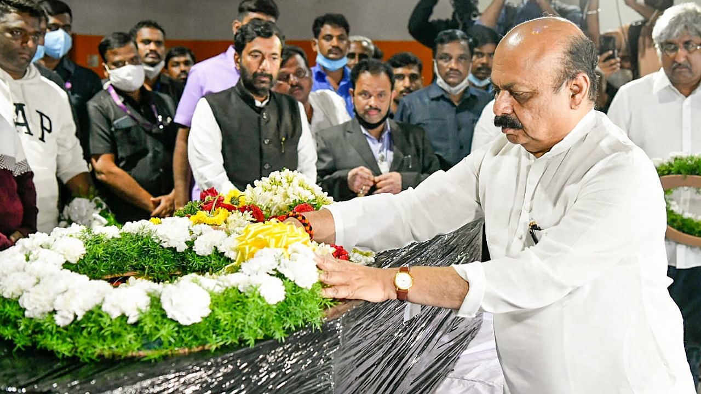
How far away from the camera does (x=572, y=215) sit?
6.72ft

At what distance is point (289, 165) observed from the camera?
4.86 m

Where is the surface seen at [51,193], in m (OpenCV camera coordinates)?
(-1.81, -0.02, 4.59)

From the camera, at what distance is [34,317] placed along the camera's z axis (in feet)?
5.75

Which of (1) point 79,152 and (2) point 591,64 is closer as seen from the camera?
(2) point 591,64

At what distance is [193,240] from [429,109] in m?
4.07

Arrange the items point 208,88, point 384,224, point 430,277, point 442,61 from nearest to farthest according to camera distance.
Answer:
point 430,277
point 384,224
point 208,88
point 442,61

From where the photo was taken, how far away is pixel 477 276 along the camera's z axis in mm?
2021

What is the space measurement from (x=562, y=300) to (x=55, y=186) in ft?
11.4

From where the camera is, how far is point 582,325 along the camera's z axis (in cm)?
213

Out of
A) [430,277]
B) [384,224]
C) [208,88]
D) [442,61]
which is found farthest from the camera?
[442,61]

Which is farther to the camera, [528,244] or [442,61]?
[442,61]

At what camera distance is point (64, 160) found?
187 inches

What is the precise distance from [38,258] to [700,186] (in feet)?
12.0

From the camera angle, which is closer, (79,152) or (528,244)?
(528,244)

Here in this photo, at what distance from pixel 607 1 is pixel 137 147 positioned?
485cm

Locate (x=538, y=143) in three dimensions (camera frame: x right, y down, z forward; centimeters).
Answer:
(56, -16, 224)

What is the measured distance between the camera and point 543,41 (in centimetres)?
211

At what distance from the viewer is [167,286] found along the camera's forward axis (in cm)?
178

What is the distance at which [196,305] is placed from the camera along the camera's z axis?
5.66 feet

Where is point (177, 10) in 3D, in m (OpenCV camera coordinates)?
(-1.84, -1.98, 8.02)

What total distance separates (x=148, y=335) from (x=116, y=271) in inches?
26.1

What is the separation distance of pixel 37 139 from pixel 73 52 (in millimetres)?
2517
